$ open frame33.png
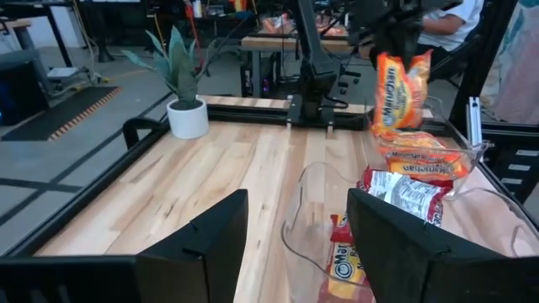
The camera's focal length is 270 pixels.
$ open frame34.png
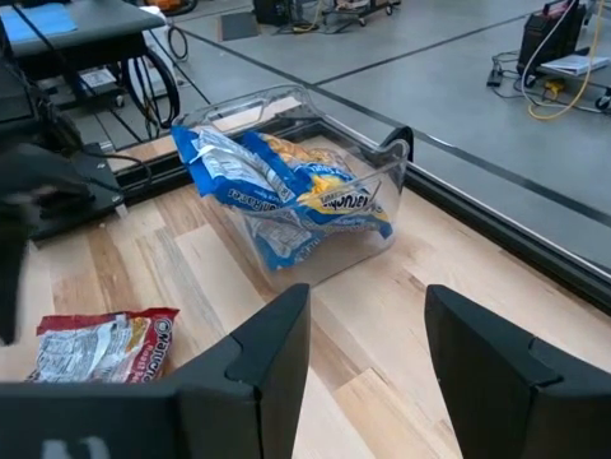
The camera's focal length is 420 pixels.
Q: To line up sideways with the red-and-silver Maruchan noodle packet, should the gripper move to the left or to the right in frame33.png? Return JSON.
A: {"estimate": "right"}
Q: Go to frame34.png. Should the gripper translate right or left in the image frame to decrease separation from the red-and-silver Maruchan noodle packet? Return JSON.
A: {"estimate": "left"}
